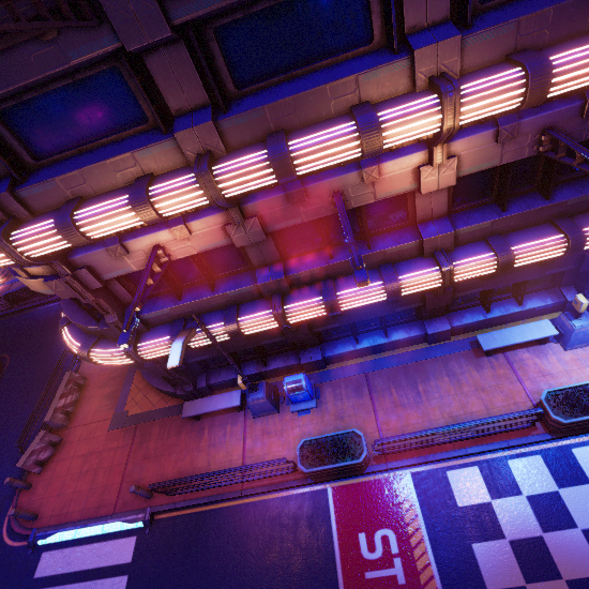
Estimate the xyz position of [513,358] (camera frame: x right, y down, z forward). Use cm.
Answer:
(781, 225, 1203)

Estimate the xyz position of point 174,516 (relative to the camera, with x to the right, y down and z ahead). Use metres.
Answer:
(-4.18, 7.71, 12.35)

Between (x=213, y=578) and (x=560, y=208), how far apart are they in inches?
584

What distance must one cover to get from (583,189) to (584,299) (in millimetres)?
3537

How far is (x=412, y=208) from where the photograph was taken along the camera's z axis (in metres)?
9.54

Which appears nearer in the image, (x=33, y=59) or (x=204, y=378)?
(x=33, y=59)

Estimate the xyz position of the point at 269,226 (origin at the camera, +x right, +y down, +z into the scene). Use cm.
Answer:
(-66, -182, 906)

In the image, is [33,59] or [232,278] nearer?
[33,59]

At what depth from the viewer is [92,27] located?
18.3ft

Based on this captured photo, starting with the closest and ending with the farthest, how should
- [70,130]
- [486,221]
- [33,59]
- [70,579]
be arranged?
[33,59], [70,130], [486,221], [70,579]

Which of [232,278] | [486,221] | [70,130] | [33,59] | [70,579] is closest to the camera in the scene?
[33,59]

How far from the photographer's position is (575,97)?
23.6 feet

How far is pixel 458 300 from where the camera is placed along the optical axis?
1284 centimetres

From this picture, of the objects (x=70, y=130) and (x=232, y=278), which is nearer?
(x=70, y=130)

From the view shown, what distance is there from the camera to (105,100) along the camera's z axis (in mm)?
7325

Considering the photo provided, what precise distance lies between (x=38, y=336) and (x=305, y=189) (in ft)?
71.8

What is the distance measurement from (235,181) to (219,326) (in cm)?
508

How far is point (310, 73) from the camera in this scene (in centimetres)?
697

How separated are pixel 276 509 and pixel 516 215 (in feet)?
38.1

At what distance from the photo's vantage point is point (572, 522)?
904 cm

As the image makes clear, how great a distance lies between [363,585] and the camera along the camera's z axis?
959 cm

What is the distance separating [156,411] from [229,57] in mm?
13751

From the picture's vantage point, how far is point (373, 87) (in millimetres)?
6768
